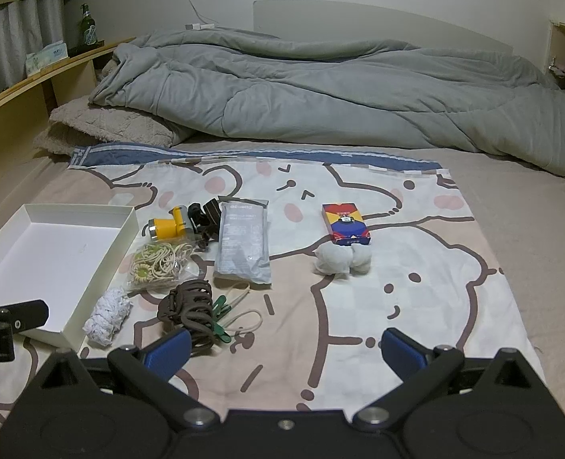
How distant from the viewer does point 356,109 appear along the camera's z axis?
728 millimetres

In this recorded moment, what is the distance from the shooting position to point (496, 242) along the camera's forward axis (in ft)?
1.51

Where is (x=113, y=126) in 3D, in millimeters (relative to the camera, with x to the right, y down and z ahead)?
(-452, -286, 680)

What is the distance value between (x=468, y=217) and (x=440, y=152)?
0.33 m

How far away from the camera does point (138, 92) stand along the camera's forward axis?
675 mm

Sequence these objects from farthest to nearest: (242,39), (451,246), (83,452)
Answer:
(242,39)
(451,246)
(83,452)

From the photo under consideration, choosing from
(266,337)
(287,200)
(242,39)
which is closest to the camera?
(266,337)

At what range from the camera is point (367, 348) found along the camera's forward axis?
0.32m

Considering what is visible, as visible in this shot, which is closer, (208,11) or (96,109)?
(96,109)

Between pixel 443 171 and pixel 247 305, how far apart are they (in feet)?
1.66

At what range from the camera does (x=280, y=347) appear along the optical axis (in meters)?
0.32

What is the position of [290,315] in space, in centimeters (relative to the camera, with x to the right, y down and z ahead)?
(0.9, 10.4, 35.3)

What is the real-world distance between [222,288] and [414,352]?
0.33 meters

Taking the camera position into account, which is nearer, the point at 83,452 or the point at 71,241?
the point at 83,452

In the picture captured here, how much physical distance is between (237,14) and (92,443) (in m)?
1.37

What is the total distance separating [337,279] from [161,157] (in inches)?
21.10

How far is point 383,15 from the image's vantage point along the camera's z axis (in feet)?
3.04

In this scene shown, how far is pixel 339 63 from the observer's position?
0.88 metres

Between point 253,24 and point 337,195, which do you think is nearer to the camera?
point 337,195

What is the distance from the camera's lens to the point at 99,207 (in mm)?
483

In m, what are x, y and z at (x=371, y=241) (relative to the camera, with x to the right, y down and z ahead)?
(0.142, 0.017, 0.461)

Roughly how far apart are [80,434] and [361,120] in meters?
0.80

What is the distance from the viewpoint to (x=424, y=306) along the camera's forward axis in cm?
35.5
